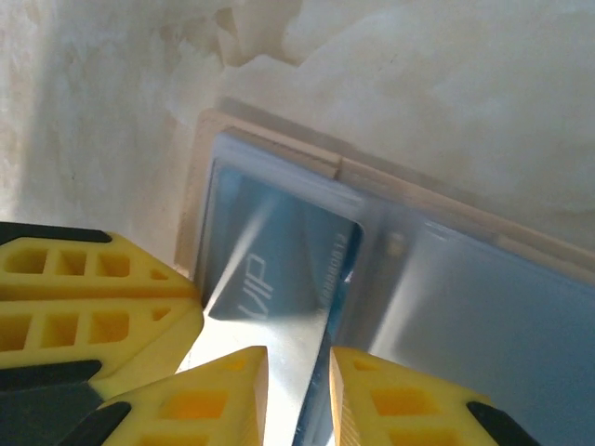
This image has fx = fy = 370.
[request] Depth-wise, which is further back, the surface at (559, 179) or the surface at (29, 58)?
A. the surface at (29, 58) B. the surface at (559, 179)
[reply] A
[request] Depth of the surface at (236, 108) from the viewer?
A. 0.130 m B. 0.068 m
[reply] A
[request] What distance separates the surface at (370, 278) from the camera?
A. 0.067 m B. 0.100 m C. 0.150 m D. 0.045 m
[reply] B
